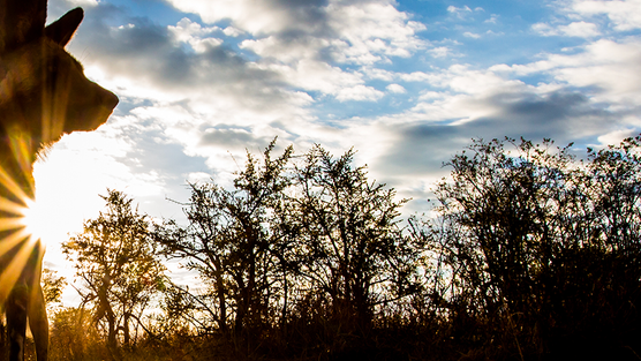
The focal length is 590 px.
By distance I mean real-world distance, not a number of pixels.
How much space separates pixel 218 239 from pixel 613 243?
7497 mm

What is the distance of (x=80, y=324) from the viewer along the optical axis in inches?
580

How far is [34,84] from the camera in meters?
3.10

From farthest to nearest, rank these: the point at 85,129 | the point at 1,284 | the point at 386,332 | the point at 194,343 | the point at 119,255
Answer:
the point at 119,255, the point at 194,343, the point at 386,332, the point at 85,129, the point at 1,284

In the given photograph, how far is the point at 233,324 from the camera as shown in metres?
10.9

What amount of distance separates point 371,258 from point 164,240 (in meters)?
4.70

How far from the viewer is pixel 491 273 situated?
8.87m

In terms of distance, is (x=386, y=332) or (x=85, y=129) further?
(x=386, y=332)

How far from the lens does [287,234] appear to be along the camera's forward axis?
1327cm

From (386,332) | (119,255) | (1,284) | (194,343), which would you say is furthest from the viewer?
(119,255)

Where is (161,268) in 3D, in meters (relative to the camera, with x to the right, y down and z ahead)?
(-4.10, 2.25, 14.53)

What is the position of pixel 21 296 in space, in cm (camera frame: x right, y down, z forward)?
(-165, 64, 297)

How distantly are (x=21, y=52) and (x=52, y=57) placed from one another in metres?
0.18

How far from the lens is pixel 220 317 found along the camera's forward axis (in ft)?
37.5

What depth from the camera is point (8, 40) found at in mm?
3031

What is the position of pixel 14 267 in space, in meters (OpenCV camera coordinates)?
(-1.69, 0.47, 2.98)

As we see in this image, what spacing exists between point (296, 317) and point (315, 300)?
0.61 m

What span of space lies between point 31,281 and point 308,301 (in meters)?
7.59

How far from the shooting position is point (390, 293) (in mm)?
9846

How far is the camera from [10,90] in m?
3.02

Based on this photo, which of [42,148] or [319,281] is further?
[319,281]

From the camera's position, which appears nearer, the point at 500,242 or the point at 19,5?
the point at 19,5

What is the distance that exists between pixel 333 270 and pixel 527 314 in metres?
5.02
